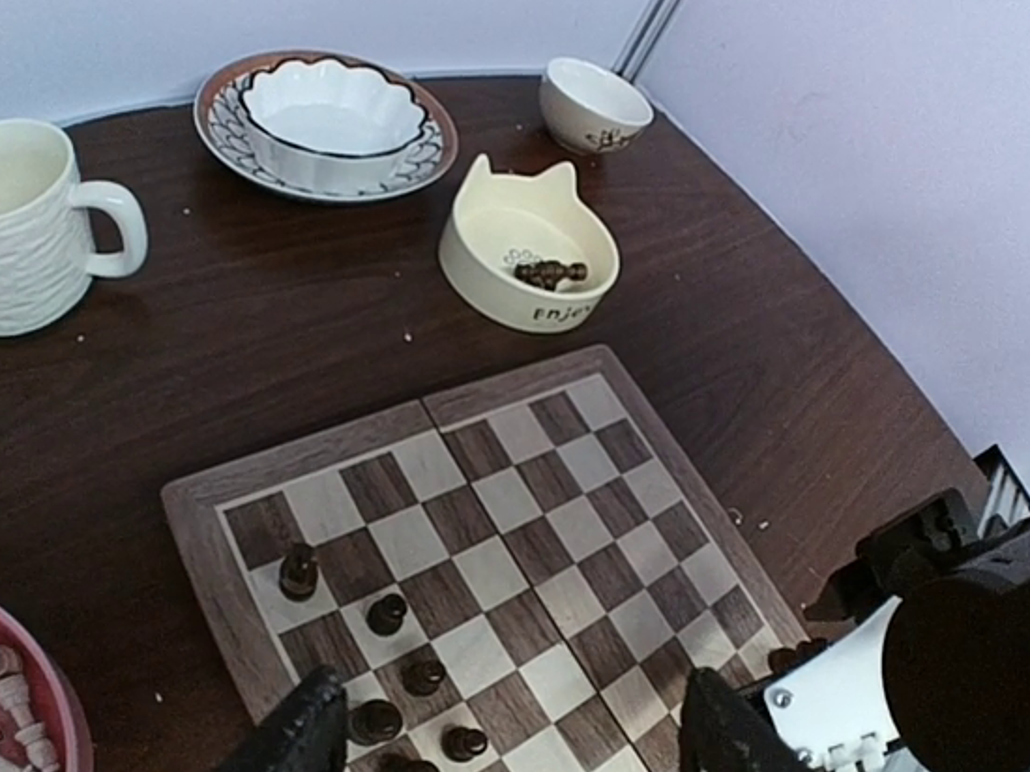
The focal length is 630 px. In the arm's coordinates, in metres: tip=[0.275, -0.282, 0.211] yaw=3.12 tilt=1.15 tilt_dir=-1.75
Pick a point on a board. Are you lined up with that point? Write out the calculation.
Board: at (564, 561)
Where the gripper would land if lowered vertically: (364, 761)
Error right in the picture ≈ 0.090 m
Error up in the picture ≈ 0.108 m
Picture right, in the arm's axes = (cos(yaw), sin(yaw)) = (cos(3.12), sin(3.12)) = (-1.000, 0.022)
Picture up, in the arm's axes = (-sin(yaw), cos(yaw)) = (-0.022, -1.000)
Move = error right · picture right + error up · picture up = 0.090 · (-1.000, 0.022) + 0.108 · (-0.022, -1.000) = (-0.092, -0.106) m
Goal = tip + move = (0.275, -0.282) + (-0.092, -0.106) = (0.183, -0.388) m
Length of the move = √((-0.092)² + (-0.106)²) = 0.140 m
Lined up (within 0.02 m)? 0.140 ≥ 0.02, so no
